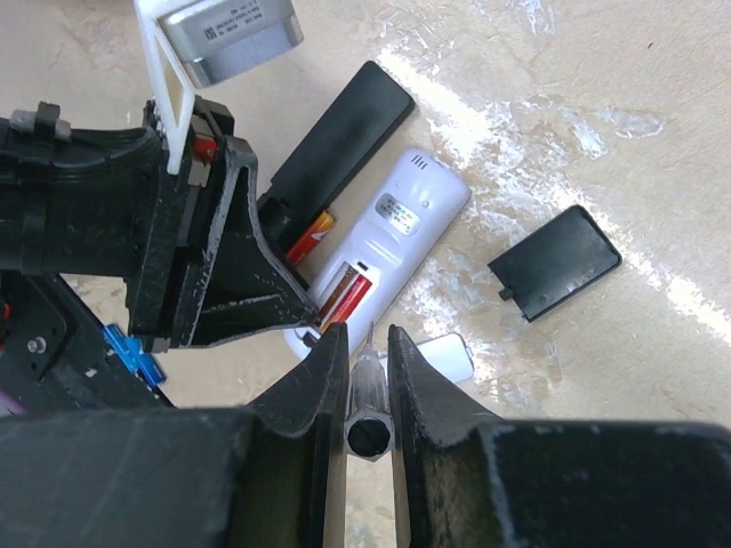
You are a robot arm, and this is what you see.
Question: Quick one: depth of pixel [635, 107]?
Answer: 9 inches

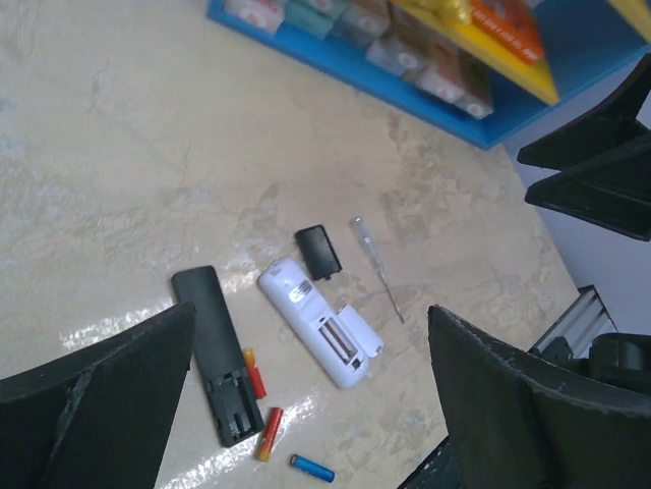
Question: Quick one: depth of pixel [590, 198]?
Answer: 11 inches

